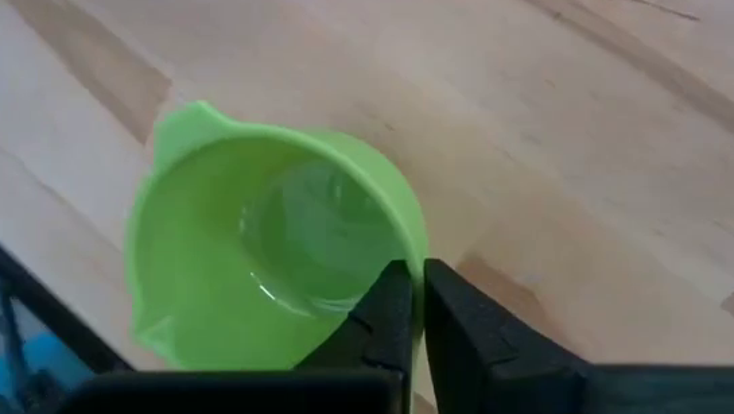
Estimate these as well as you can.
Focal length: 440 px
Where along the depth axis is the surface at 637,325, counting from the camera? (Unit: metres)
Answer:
Depth: 0.130 m.
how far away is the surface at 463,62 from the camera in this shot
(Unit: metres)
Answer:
Maybe 0.131 m.
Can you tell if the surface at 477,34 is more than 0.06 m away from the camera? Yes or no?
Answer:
Yes.
